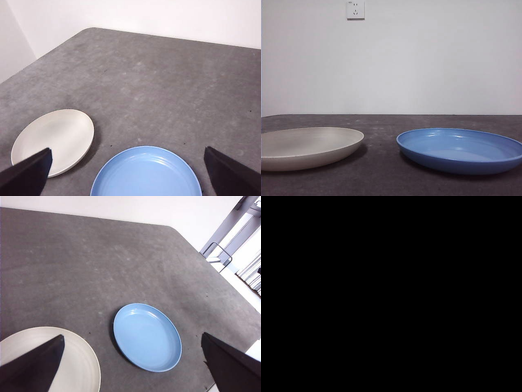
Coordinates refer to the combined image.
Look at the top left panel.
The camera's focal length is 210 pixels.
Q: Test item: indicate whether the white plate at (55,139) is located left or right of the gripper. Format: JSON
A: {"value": "left"}
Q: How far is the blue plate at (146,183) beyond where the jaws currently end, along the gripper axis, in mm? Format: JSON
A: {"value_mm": 215}
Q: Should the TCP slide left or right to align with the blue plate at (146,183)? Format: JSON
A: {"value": "right"}
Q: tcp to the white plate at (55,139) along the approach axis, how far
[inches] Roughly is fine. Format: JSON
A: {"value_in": 14}
